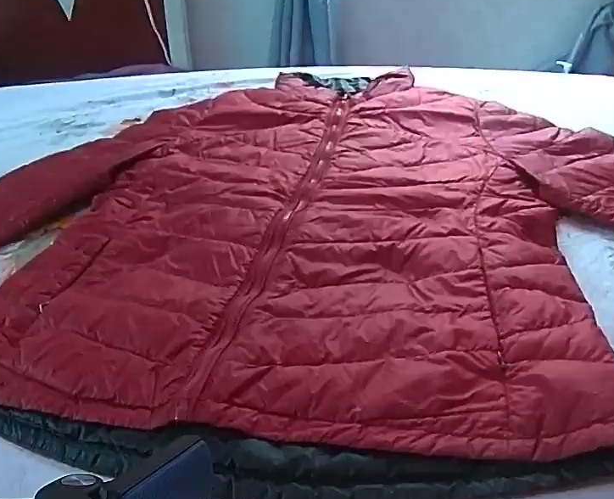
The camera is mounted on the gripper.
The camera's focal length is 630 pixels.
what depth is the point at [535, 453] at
About 30.0cm from the camera.
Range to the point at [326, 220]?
Around 50.5cm.
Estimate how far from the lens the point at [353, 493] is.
It's about 30.0cm away.
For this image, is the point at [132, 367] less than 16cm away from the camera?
no
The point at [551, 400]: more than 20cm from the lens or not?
yes
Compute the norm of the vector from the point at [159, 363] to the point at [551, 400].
Estimated: 23.3cm.
